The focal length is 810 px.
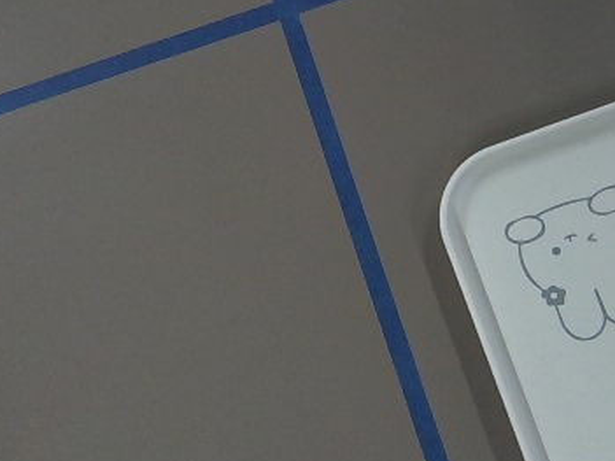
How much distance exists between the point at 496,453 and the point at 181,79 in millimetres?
232

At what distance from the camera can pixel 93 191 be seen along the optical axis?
1.312 feet

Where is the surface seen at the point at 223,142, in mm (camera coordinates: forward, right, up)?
(396, -41, 43)

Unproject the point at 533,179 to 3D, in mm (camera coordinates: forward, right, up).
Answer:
(380, 106, 24)

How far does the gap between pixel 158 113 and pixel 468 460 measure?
0.724 feet

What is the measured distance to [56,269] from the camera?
15.74 inches

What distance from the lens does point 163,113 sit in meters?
0.399

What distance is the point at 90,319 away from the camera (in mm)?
397

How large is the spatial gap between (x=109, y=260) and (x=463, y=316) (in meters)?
0.171

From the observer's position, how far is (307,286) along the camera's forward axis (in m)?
0.389

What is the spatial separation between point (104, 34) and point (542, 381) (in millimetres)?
269

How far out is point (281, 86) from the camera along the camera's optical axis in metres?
0.395

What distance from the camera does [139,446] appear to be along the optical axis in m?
0.393

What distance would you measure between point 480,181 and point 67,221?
200 millimetres

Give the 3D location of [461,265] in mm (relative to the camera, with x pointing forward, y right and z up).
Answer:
(373, 70, -16)

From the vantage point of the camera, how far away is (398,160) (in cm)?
38.8

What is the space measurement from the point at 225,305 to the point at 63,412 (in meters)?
0.092

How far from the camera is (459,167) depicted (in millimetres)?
376
